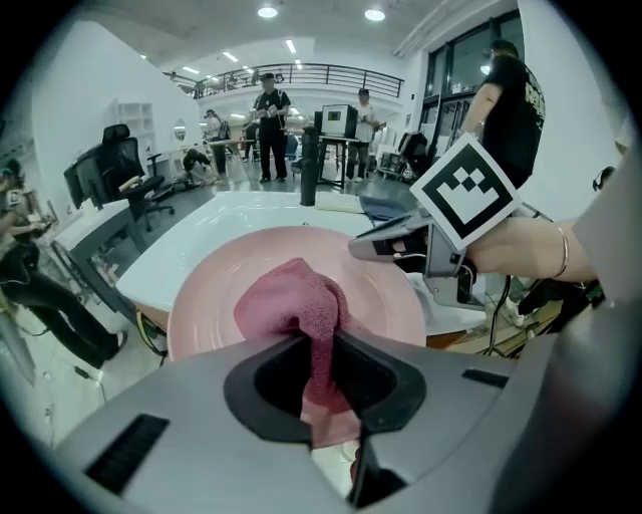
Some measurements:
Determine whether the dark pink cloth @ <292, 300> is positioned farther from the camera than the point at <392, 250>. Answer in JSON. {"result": false}
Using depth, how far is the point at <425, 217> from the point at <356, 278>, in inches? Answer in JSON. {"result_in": 4.7}
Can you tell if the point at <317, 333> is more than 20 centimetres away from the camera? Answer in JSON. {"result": false}
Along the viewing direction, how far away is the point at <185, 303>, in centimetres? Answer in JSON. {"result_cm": 12.9}
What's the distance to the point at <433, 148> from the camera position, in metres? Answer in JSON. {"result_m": 2.877}
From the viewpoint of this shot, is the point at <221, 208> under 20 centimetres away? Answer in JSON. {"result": false}
